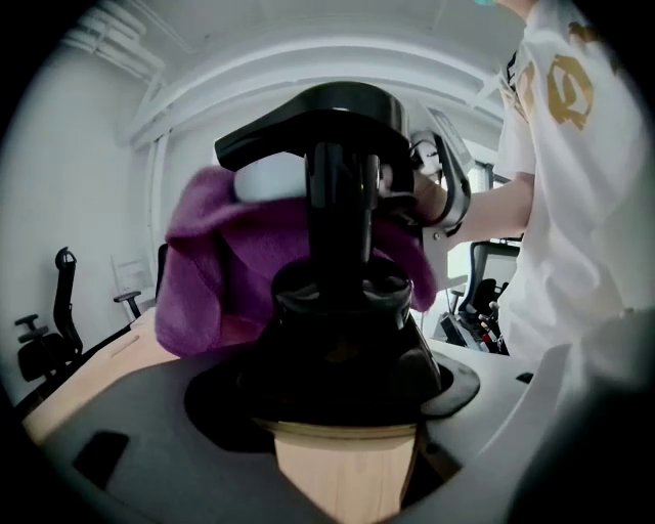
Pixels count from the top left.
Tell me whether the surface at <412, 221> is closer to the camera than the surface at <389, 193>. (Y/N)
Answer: N.
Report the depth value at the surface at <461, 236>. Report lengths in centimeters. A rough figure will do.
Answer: 13
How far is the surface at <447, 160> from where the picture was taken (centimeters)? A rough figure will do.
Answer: 8
